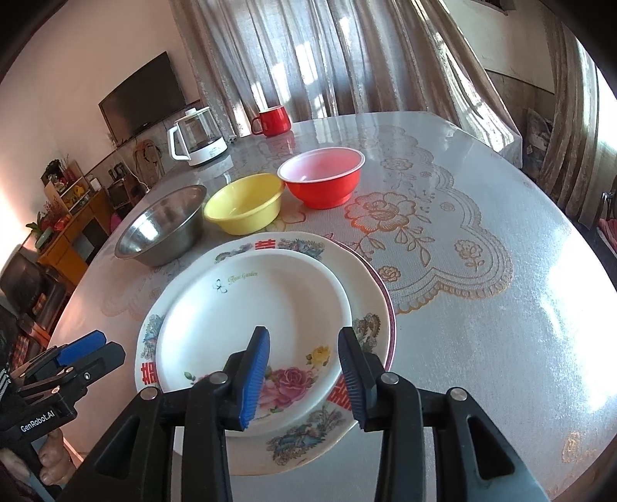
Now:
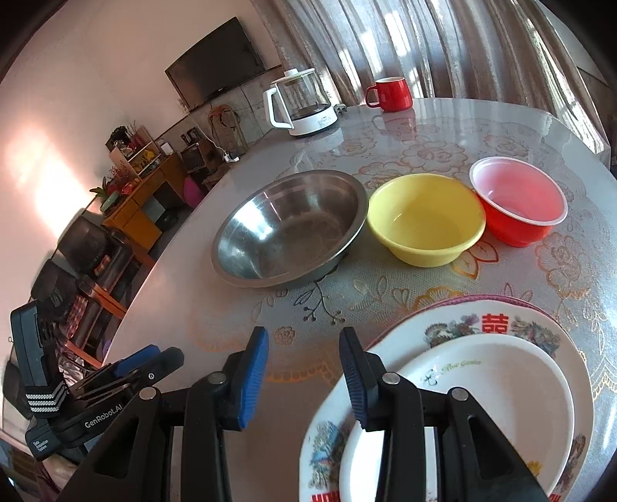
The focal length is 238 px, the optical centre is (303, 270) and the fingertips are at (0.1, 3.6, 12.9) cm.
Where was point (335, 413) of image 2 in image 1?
[161, 309]
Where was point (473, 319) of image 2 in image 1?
[248, 246]
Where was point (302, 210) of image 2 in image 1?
[174, 218]
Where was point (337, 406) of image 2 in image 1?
[162, 304]
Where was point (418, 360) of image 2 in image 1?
[205, 272]
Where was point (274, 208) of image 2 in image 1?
[158, 218]
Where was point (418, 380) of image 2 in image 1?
[210, 288]
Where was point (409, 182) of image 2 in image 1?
[243, 183]
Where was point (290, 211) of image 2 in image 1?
[168, 219]
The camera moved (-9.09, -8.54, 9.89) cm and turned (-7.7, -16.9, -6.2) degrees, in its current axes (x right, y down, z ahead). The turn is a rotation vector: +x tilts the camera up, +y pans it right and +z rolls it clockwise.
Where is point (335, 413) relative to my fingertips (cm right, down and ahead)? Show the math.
Same point in image 1: (161, 309)
Lens distortion: too large to triangulate
Depth ~ 11.9 cm
Right of the camera ~ 1.9 cm
Down from the camera ~ 8.3 cm
From the fingertips = (right, down, depth) - fingertips = (1.9, 8.3, 11.9) - (0.1, 3.6, 12.9) = (1.8, 4.7, -1.0) cm
If I closed now, would that point be between the fingertips? no
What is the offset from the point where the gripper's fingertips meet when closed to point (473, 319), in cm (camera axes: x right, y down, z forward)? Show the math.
Same point in image 1: (248, 246)
Lens distortion: too large to triangulate
Depth ~ 12.1 cm
Right of the camera ~ 10.9 cm
Down from the camera ~ 3.1 cm
From the fingertips = (right, down, depth) - fingertips = (10.9, 3.1, 12.1) - (0.1, 3.6, 12.9) = (10.8, -0.5, -0.8) cm
If I closed now, would that point be between the fingertips? no
